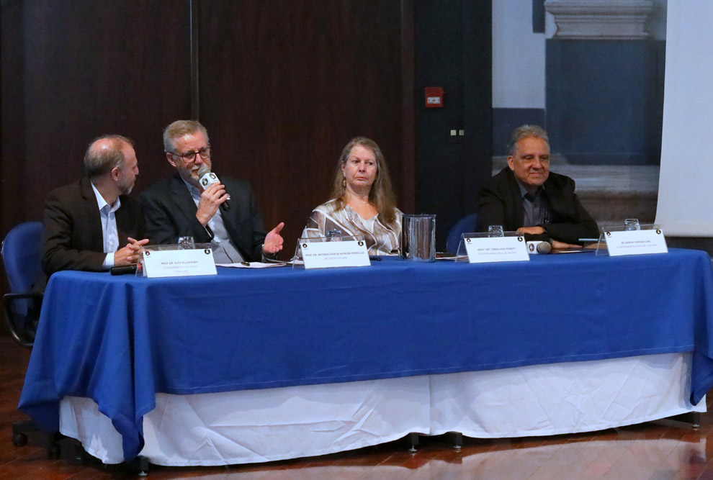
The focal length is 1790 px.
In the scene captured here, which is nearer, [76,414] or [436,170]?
[76,414]

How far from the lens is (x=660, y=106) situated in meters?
10.4

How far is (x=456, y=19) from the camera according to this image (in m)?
10.6

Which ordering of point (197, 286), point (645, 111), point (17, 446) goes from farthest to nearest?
1. point (645, 111)
2. point (17, 446)
3. point (197, 286)

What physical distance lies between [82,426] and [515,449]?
1.49m

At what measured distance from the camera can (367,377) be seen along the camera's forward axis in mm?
5887

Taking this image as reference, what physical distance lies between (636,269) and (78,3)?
200 inches

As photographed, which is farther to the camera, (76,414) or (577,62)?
(577,62)

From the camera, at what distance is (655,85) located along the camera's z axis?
1038cm

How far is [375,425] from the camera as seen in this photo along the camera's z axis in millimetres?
6062

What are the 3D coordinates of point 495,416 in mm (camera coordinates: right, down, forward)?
(490, 620, 6309)

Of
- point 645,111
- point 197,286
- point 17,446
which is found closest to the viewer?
point 197,286

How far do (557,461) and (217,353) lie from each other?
1214mm

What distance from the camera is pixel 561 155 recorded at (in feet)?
34.7

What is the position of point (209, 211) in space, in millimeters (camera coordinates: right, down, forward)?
(-559, -109, 6805)

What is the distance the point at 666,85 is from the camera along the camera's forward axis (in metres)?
9.79

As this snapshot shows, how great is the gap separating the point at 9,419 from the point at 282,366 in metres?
2.01

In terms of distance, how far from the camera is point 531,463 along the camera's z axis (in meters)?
5.89

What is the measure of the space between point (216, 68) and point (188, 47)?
0.69 ft

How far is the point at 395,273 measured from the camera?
5.95 metres

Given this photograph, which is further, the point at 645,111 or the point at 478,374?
the point at 645,111

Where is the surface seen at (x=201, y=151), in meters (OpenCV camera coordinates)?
(-0.62, -0.36, 7.19)

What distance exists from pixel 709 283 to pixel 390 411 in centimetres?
144
